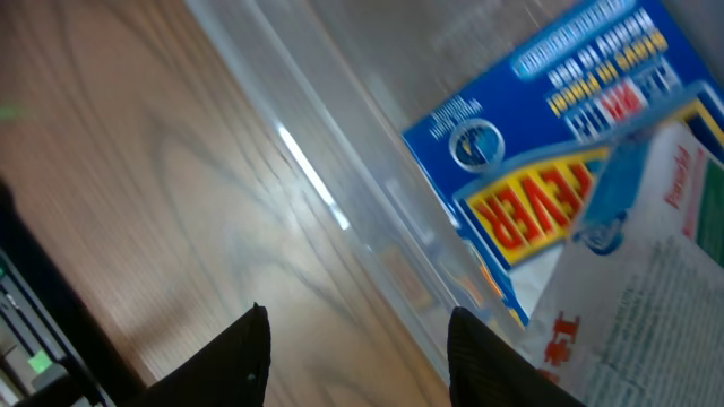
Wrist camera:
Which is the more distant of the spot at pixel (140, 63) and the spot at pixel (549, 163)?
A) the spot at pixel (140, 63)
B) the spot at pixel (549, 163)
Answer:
A
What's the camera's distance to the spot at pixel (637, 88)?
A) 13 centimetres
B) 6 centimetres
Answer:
A
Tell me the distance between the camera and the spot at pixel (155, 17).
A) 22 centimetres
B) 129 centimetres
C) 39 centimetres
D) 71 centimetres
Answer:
A
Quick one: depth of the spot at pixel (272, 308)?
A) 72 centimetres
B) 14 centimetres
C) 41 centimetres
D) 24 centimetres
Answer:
D
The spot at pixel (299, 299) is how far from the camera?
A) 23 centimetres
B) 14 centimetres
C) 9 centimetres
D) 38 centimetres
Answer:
A
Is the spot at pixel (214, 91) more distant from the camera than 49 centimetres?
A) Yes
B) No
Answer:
B
